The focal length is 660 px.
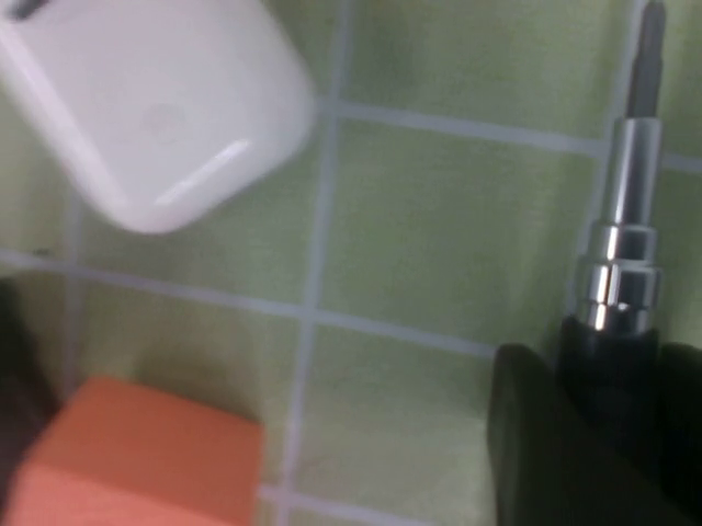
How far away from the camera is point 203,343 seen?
0.429 feet

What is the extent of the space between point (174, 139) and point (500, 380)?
62mm

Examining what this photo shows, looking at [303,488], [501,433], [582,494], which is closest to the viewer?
[582,494]

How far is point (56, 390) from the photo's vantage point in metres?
0.134

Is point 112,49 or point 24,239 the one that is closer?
point 112,49

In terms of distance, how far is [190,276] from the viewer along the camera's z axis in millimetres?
128

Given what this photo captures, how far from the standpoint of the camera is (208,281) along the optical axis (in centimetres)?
12.8

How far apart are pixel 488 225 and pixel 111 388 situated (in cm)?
7.5

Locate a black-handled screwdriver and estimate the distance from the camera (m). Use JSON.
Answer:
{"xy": [619, 273], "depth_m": 0.112}

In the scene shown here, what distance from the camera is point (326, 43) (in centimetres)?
11.6

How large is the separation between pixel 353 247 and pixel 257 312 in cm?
2.3

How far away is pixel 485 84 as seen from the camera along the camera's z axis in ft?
0.372

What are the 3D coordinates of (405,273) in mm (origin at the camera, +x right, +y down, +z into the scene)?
(10, -1, 123)

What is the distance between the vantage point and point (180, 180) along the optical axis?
0.093m

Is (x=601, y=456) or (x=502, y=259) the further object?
(x=502, y=259)

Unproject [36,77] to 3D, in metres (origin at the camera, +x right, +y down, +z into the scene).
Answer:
(-0.042, -0.027, 0.091)

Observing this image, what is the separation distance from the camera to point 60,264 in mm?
130

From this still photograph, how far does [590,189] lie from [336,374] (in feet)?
0.188
